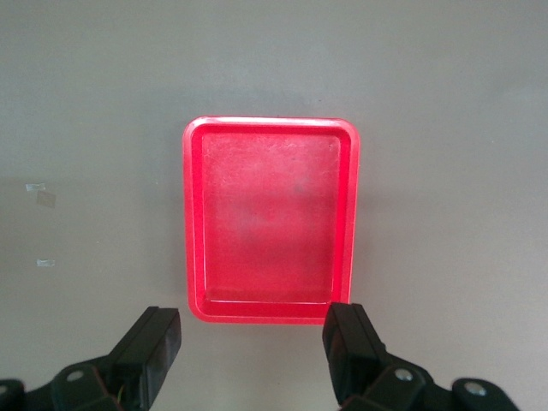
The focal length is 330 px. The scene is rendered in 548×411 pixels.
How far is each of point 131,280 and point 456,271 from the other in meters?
0.557

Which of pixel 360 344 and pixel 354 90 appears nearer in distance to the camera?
pixel 360 344

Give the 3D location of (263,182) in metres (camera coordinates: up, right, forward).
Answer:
(0.039, -0.021, 0.533)

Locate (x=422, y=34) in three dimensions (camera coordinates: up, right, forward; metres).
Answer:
(0.256, 0.218, 0.488)

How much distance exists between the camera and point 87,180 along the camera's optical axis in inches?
21.13

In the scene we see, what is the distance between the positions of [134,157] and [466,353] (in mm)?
665

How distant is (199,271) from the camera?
0.547 m

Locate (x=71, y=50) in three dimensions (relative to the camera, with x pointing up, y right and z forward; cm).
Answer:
(23.7, -31.1, 49.9)

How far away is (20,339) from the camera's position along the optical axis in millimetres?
594

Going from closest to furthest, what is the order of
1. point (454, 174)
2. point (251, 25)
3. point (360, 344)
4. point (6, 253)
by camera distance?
point (360, 344)
point (251, 25)
point (454, 174)
point (6, 253)

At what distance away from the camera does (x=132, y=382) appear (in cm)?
12.1

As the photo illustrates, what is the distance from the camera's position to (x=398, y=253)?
1.817ft

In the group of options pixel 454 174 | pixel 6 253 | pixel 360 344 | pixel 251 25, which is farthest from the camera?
pixel 6 253

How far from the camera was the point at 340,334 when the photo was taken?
15.1cm

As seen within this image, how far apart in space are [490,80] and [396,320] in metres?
0.416

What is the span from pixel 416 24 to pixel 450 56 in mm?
70

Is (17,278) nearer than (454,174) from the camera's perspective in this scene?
No

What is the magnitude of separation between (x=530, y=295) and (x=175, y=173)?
635 mm

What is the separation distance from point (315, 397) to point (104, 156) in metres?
0.564

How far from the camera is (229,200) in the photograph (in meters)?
0.539

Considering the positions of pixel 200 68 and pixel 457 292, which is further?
pixel 457 292

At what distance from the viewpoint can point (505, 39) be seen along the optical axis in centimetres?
48.8

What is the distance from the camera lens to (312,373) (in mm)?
600
